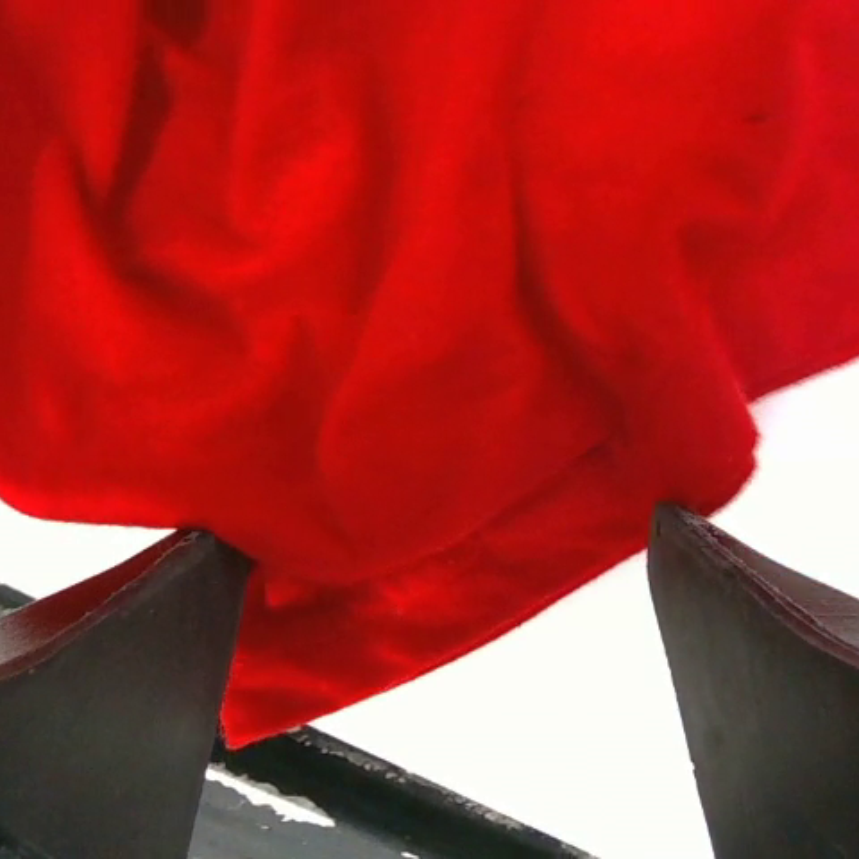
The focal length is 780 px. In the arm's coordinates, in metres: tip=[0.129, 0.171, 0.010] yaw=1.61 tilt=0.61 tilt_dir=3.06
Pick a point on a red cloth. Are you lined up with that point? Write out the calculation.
Red cloth: pixel (398, 260)
Where the gripper would land, going straight down: (447, 518)
Gap right in the picture ≈ -0.008 m
Gap up in the picture ≈ 0.049 m
Picture right, in the arm's axes = (cos(yaw), sin(yaw)) = (cos(1.61), sin(1.61)) = (-0.039, 0.999)
Picture up, in the arm's axes = (-sin(yaw), cos(yaw)) = (-0.999, -0.039)
Move = gap right × picture right + gap up × picture up = -0.008 × (-0.039, 0.999) + 0.049 × (-0.999, -0.039) = (-0.049, -0.010) m
Target = tip + move = (0.129, 0.171) + (-0.049, -0.010) = (0.080, 0.161) m
Distance to move = √((-0.049)² + (-0.010)²) = 0.050 m
Lined up (within 0.02 m)? 0.050 ≥ 0.02, so no
